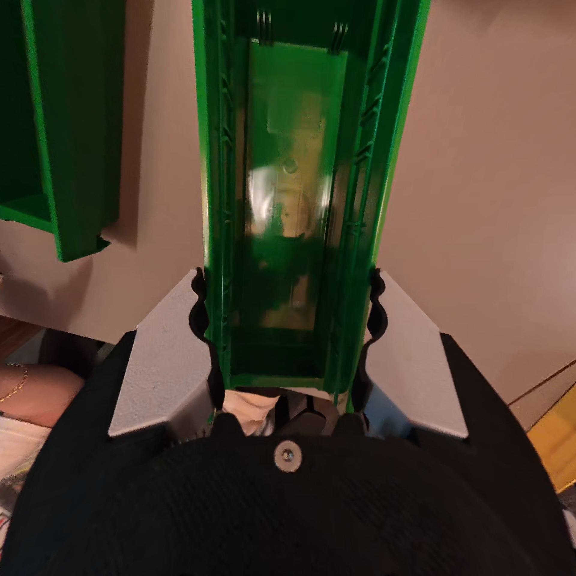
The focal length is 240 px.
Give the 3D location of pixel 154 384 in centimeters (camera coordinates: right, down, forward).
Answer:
(-3.7, 2.7, 6.8)

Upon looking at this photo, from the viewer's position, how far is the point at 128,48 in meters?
0.21

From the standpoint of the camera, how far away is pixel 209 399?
0.07 meters

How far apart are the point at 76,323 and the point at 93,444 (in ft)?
1.43

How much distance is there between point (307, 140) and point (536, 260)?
34.3cm

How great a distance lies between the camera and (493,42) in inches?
8.16

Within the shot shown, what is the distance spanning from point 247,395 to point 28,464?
1.264 ft

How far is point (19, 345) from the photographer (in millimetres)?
780

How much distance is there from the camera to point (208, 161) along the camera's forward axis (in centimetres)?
12.2

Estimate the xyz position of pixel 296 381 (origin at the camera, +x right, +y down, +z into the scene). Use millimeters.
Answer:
(7, 77, 198)

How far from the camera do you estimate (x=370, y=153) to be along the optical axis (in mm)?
139

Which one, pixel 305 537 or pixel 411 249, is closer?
pixel 305 537

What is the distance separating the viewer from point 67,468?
5.1 cm

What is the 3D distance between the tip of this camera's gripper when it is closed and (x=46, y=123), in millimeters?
184

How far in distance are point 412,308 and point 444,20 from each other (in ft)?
0.87

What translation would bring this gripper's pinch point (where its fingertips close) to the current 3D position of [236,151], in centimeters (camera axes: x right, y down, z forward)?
(-3.6, -8.2, 1.9)

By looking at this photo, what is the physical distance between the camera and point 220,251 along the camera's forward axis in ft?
0.48

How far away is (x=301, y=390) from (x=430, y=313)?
26.3 centimetres

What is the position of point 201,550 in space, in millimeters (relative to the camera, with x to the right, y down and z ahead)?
(-14, 42, 38)

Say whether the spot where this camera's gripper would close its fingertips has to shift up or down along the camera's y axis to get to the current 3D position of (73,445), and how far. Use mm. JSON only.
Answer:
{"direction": "down", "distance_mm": 50}

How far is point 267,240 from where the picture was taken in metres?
0.20

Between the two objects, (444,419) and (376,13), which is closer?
(444,419)

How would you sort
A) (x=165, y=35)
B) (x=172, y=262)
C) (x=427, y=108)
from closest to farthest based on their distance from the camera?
1. (x=165, y=35)
2. (x=427, y=108)
3. (x=172, y=262)

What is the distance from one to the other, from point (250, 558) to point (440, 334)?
8.0 centimetres

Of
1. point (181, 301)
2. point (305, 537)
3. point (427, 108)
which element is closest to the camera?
point (305, 537)

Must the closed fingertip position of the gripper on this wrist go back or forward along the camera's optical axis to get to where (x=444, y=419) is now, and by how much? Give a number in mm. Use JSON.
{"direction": "back", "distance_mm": 92}
